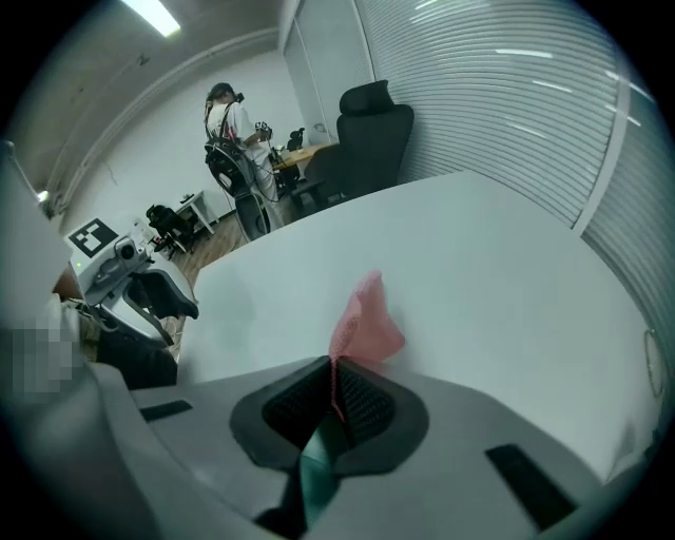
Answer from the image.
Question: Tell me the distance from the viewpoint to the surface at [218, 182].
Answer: Roughly 35.8 inches

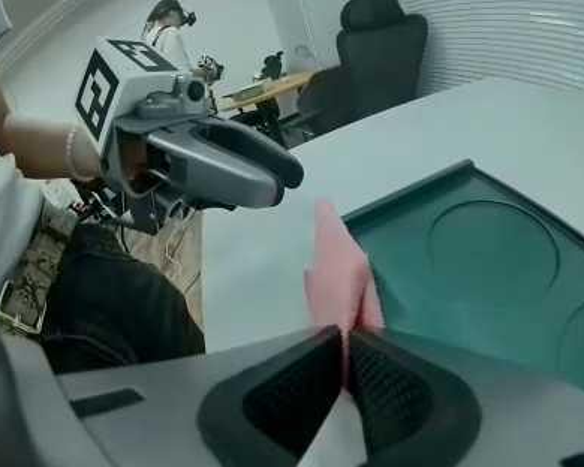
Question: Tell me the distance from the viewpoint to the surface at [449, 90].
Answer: Roughly 18.6 inches

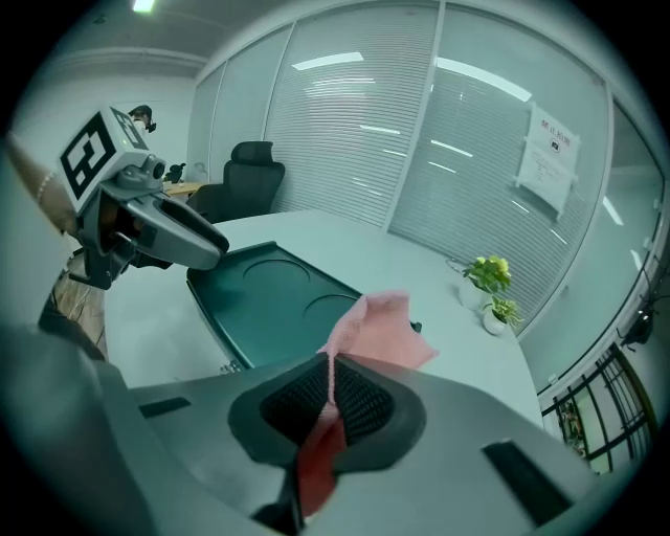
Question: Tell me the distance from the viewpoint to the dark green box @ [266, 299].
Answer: Roughly 6.1 inches

